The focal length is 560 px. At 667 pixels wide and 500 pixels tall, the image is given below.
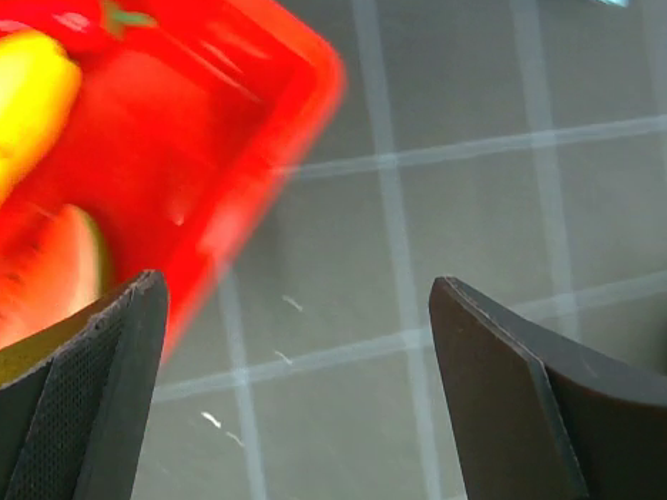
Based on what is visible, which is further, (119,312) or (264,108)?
(264,108)

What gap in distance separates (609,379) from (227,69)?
258 millimetres

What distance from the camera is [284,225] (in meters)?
0.318

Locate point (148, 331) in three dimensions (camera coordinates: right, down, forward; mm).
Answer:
(-43, 19, 131)

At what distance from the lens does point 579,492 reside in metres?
0.073

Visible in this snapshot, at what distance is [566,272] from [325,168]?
175 millimetres

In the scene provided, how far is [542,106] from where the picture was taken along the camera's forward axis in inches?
14.22

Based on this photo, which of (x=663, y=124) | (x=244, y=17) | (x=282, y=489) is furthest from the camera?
(x=663, y=124)

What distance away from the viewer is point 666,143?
0.390 m

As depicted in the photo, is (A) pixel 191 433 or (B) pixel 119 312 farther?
(A) pixel 191 433

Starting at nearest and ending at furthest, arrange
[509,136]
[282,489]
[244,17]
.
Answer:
[244,17]
[282,489]
[509,136]

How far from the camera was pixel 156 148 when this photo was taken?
292mm

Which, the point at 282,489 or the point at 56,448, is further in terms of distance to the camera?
the point at 282,489

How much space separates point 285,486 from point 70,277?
170 millimetres

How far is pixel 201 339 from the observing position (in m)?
0.307

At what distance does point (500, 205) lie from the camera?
356mm

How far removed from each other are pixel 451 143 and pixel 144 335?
0.852 ft

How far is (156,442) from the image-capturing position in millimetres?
303

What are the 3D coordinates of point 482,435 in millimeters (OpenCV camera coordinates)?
(29, 36, 111)

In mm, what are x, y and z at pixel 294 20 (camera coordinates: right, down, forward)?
(-17, -99, 234)

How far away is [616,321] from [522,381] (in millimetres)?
335

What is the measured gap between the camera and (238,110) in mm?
302

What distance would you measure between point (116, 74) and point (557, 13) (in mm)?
280
